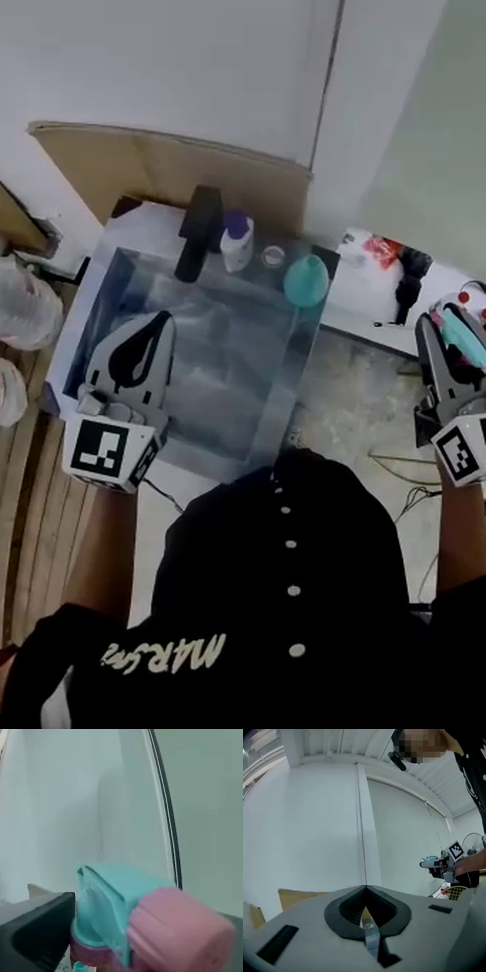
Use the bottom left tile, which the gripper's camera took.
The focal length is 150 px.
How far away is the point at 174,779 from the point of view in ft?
1.60

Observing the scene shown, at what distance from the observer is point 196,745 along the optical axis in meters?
0.43

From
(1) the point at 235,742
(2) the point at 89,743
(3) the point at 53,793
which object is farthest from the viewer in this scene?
(3) the point at 53,793

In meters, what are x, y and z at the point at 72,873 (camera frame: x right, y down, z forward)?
(-0.173, 0.085, 0.539)

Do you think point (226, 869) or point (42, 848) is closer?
point (226, 869)

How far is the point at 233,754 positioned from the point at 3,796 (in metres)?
2.06

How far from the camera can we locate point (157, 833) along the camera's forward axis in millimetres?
458

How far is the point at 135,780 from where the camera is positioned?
384 millimetres

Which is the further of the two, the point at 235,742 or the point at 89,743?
the point at 89,743

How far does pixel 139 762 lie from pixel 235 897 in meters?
0.49

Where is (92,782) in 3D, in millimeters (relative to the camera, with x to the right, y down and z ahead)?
(-92, -218, 461)

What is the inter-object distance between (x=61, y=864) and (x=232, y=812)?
611 millimetres

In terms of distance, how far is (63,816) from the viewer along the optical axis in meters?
0.57

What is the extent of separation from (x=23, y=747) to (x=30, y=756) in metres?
0.32

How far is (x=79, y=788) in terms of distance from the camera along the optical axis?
50.7cm

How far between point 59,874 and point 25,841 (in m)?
0.46

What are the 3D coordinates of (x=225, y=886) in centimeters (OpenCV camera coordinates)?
(30.7, 11.6, 43.1)

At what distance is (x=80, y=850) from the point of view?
0.51 meters

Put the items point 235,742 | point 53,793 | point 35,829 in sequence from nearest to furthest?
point 235,742, point 53,793, point 35,829

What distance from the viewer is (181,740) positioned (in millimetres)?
450

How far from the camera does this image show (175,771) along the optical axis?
484 millimetres

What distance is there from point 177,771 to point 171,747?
99 mm

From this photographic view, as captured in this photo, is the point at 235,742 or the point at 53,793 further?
the point at 53,793
